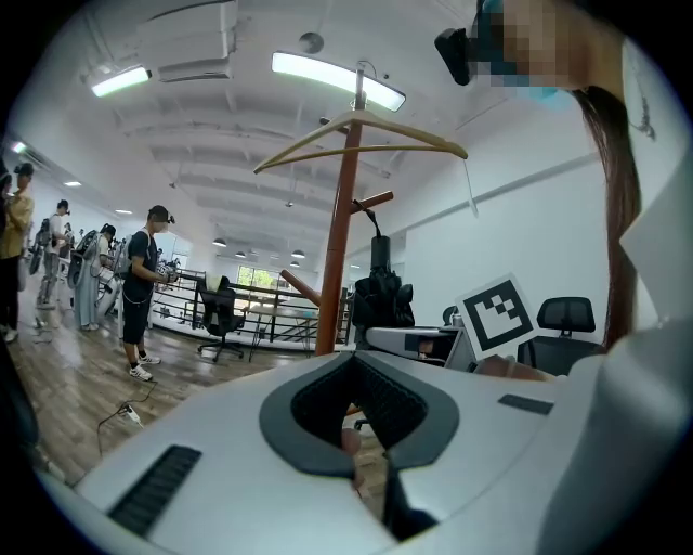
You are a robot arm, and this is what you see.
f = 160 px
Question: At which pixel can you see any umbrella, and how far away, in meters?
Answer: I can't find the umbrella in this picture.

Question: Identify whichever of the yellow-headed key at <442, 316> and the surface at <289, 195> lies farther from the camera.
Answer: I'd need a view that shows the yellow-headed key, and this one doesn't.

